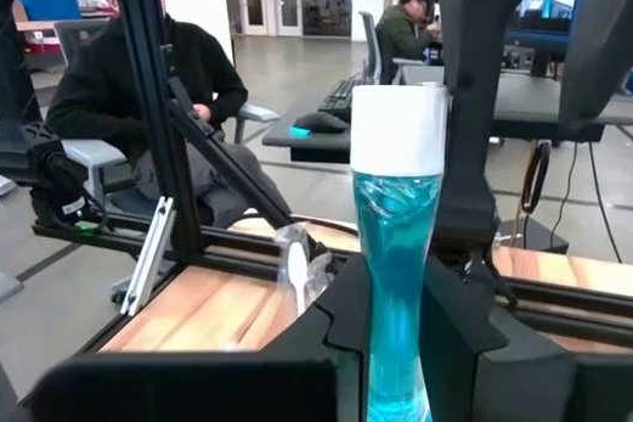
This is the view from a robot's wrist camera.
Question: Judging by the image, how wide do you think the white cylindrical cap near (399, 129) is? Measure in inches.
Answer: 0.8 inches

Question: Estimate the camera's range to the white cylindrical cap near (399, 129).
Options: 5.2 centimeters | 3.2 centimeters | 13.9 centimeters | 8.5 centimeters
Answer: 8.5 centimeters

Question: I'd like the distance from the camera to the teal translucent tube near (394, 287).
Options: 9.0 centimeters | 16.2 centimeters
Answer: 9.0 centimeters

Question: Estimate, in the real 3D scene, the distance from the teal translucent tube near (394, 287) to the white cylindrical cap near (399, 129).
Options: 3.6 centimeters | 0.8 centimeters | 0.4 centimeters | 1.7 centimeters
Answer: 3.6 centimeters

